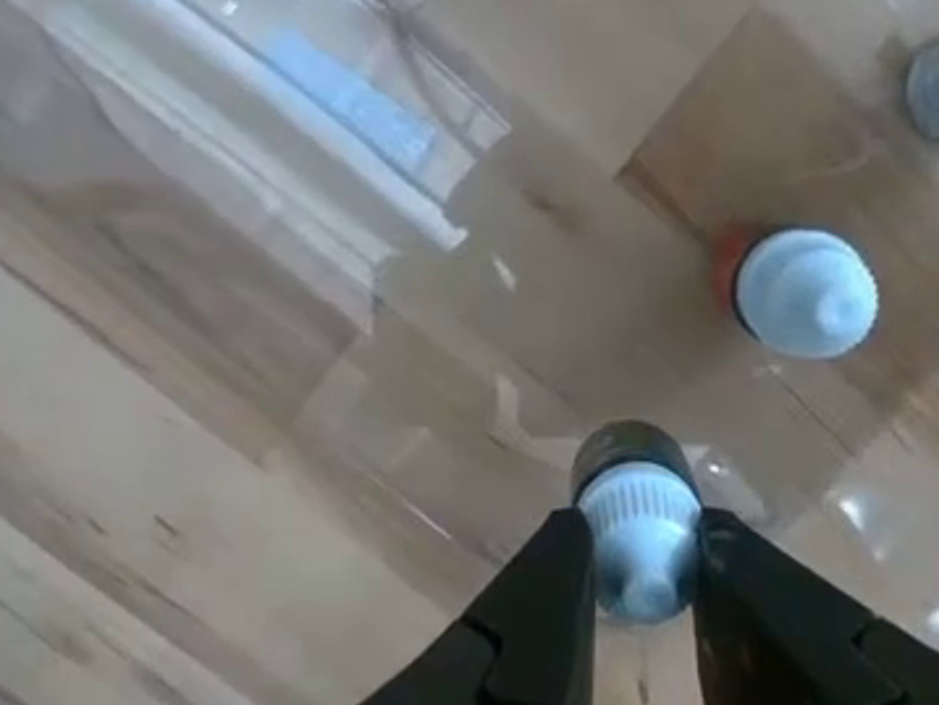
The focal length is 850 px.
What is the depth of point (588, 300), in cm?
16.0
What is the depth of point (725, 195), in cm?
15.4
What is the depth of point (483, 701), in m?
0.061
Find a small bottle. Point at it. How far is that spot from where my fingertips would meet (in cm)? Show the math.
Where the fingertips would meet: pixel (649, 541), depth ≈ 10.9 cm
Small bottle: pixel (796, 279), depth ≈ 12.2 cm
Forward = object depth − fingertip depth = 12.2 − 10.9 = 1.3 cm
Right of the fingertips ≈ 2.2 cm
Down from the fingertips ≈ -3.5 cm
Distance = √(forward² + right² + down²) = √(1.3² + 2.2² + (-3.5)²) = 4.3 cm
